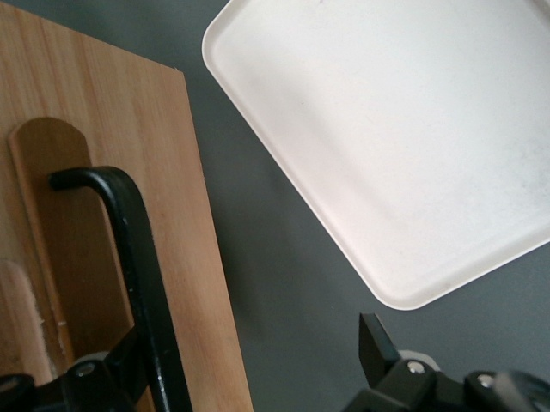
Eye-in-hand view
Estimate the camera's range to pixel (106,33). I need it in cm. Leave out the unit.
43
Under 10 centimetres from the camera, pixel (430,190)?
no
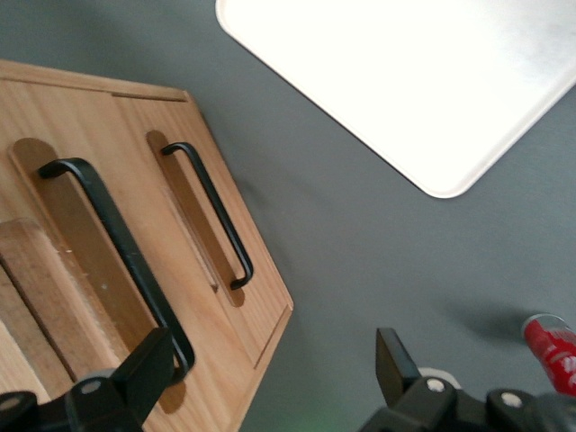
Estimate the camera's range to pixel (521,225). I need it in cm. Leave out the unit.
42
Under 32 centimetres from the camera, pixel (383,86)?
no
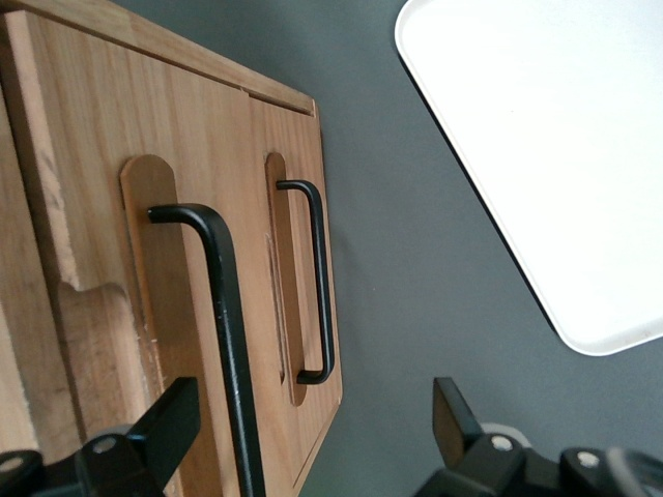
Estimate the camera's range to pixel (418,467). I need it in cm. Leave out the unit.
48
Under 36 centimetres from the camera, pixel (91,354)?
yes
